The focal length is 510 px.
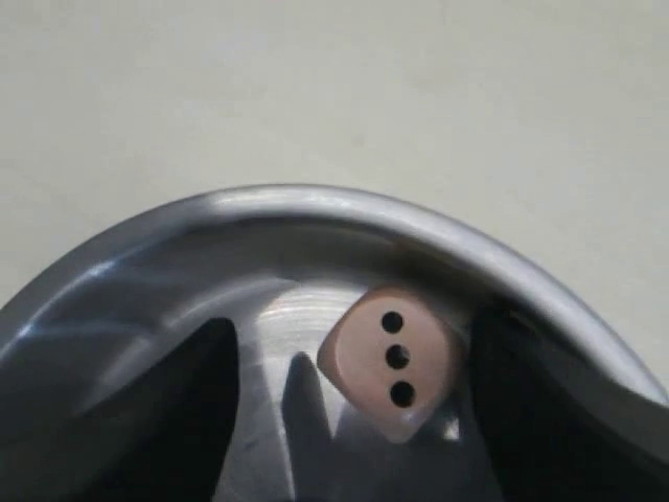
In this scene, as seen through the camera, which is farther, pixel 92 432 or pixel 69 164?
pixel 69 164

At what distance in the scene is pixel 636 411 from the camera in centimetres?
7.2

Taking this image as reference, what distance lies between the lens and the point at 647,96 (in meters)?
0.157

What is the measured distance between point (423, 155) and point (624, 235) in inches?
2.45

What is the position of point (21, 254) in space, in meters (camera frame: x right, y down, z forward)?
(-0.109, 0.008, 0.182)

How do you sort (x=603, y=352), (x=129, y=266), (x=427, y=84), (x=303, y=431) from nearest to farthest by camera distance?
(x=603, y=352)
(x=129, y=266)
(x=303, y=431)
(x=427, y=84)

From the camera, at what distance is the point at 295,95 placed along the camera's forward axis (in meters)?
0.178

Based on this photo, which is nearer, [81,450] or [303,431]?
[81,450]

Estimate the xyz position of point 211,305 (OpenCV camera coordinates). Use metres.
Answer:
(-0.036, 0.022, 0.154)

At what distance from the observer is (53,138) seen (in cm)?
19.2

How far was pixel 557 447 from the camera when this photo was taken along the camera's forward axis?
3.04 inches

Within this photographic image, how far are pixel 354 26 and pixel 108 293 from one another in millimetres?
119

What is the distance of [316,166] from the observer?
171mm

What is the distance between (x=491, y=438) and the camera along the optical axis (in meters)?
0.107

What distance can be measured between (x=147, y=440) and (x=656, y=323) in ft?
0.439

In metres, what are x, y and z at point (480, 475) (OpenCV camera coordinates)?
(0.039, 0.065, 0.138)

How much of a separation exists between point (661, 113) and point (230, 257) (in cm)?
13.3

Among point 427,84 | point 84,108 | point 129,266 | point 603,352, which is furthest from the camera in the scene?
point 84,108

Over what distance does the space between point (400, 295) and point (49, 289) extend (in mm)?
84

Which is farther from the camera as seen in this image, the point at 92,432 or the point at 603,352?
the point at 603,352

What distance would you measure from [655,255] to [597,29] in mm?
73

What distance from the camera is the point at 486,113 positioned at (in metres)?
0.165

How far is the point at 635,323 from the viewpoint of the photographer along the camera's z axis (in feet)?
0.467
